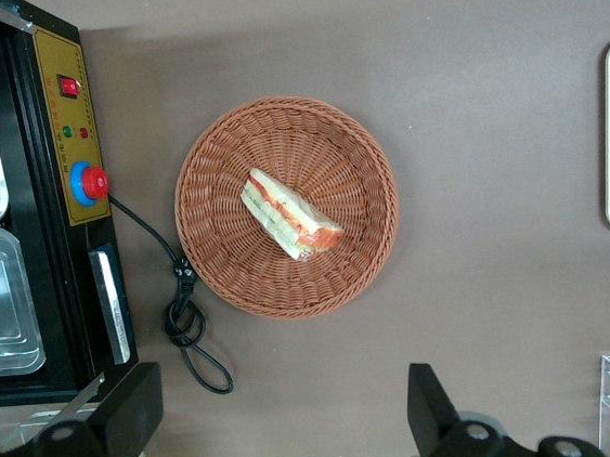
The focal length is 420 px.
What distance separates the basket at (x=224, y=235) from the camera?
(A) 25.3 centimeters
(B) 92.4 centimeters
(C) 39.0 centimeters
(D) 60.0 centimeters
D
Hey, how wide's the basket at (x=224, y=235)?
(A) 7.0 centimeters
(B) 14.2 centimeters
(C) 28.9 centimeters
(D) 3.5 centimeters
C
